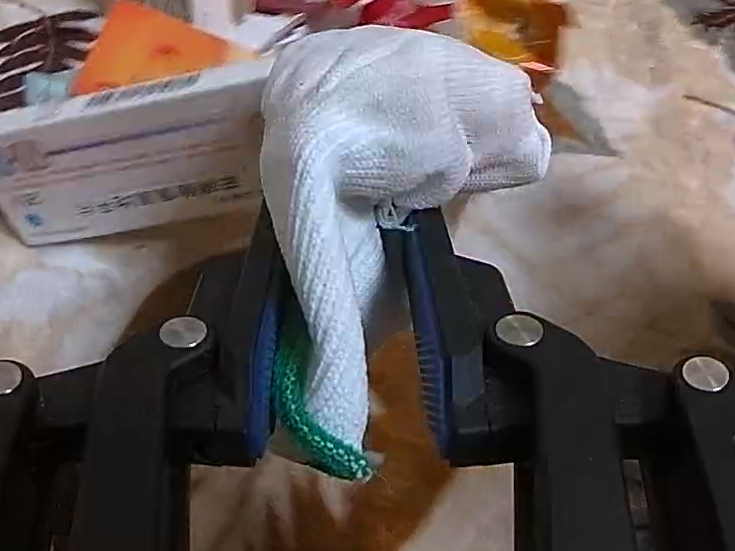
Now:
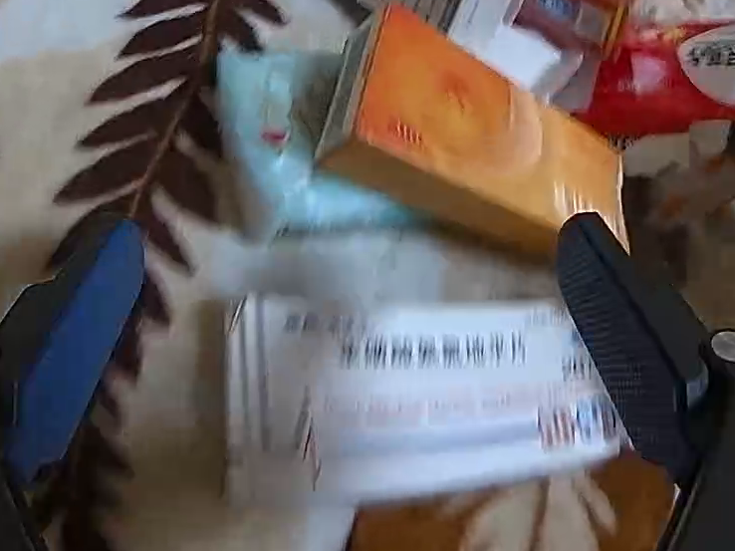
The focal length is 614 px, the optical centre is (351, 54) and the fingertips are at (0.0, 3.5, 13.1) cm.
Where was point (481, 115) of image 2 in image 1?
[187, 67]
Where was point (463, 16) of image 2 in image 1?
[199, 12]
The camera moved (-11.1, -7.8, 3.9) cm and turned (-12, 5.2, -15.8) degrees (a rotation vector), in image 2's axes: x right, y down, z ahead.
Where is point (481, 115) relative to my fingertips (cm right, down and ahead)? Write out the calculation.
In image 1: (187, 67)
Lens distortion: small
Without the rotation = (187, 67) rotated by (12, -5.2, 15.8) degrees = (142, -119)
Shift in x = 142 − 481 = -339 px
Pixels from centre = 142 − 351 = -209 px
Depth = (focal length × move right − pixels from centre × move ahead) / shift = (614 × (-11.1) − (-209) × 3.9) / (-339) = (-6815.4 − (-815.1)) / (-339) = -6000.3 / (-339) = 17.7 cm
Right of the camera = (x − centre x) × depth / focal length = (481 − 351) × 17.7 / 614 = 3.7 cm
Down from the camera = (y − centre y) × depth / focal length = (115 − 54) × 17.7 / 614 = 1.8 cm
Offset = (right, down, depth) − fingertips = (3.7, 1.8, 17.7) − (0.0, 3.5, 13.1) = (3.7, -1.7, 4.6) cm
Between the fingers? no
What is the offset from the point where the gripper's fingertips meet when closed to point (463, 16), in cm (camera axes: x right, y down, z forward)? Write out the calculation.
In image 1: (199, 12)
Lens distortion: small
Without the rotation = (199, 12) rotated by (12, -5.2, 15.8) degrees = (168, -174)
Shift in x = 168 − 463 = -295 px
Pixels from centre = 168 − 351 = -183 px
Depth = (focal length × move right − pixels from centre × move ahead) / shift = (614 × (-11.1) − (-183) × 3.9) / (-295) = (-6815.4 − (-713.7)) / (-295) = -6101.7 / (-295) = 20.7 cm
Right of the camera = (x − centre x) × depth / focal length = (463 − 351) × 20.7 / 614 = 3.8 cm
Down from the camera = (y − centre y) × depth / focal length = (16 − 54) × 20.7 / 614 = -1.3 cm
Offset = (right, down, depth) − fingertips = (3.8, -1.3, 20.7) − (0.0, 3.5, 13.1) = (3.8, -4.8, 7.6) cm
Between the fingers? no
